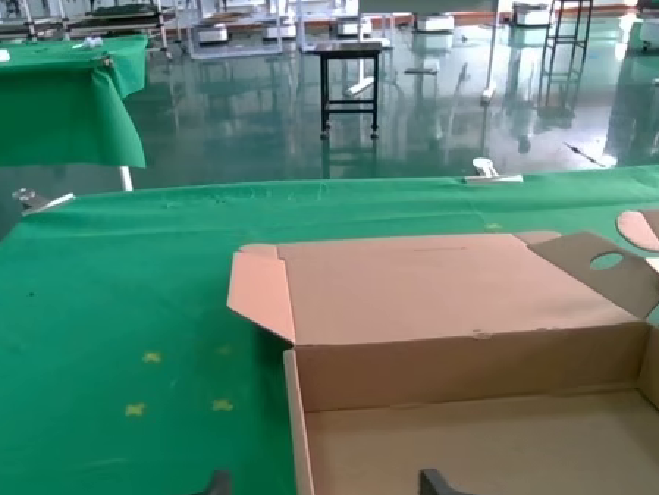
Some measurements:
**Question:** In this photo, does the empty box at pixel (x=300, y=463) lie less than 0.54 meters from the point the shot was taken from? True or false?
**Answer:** True

